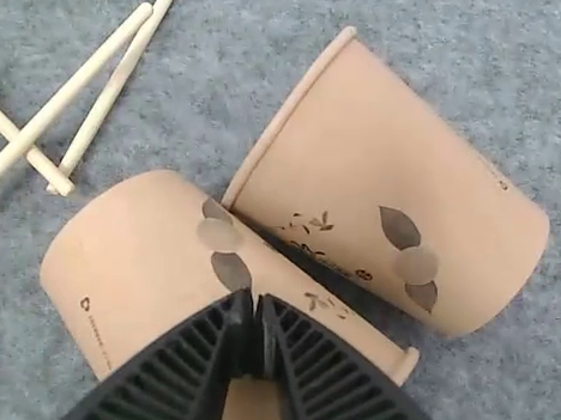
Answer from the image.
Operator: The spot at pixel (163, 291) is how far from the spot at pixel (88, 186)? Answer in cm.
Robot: They're about 8.8 centimeters apart.
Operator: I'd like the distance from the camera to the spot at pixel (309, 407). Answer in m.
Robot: Looks like 0.092 meters.
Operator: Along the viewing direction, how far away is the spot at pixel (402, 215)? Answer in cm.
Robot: That's 15.1 centimeters.
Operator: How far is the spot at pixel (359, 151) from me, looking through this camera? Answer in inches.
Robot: Its depth is about 5.8 inches.
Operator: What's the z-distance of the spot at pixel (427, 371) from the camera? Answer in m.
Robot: It's about 0.192 meters away.
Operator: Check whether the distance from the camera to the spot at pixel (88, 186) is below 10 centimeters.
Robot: no
